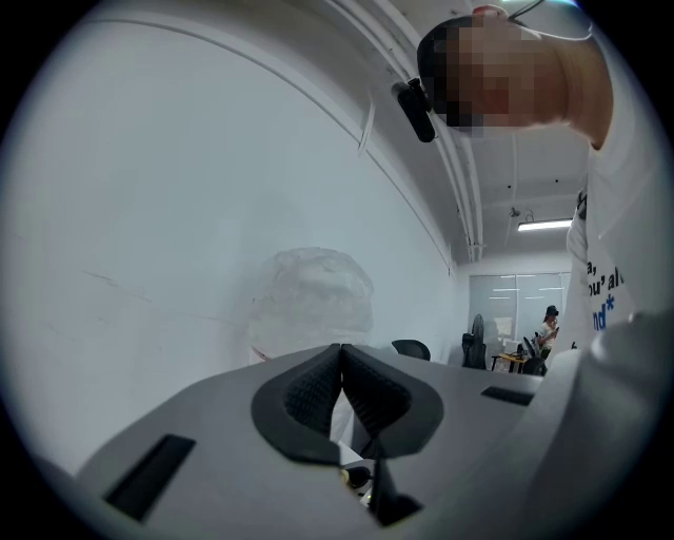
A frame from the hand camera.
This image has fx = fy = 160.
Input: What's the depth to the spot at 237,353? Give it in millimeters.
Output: Approximately 333 mm
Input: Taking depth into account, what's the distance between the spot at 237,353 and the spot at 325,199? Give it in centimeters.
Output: Approximately 56.5 cm
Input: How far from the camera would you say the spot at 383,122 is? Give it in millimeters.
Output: Approximately 1015 mm
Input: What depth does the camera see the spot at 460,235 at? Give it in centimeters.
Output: Approximately 273.2 cm
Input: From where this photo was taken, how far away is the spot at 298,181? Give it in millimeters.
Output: Approximately 486 mm
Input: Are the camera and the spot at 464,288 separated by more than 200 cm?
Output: Yes
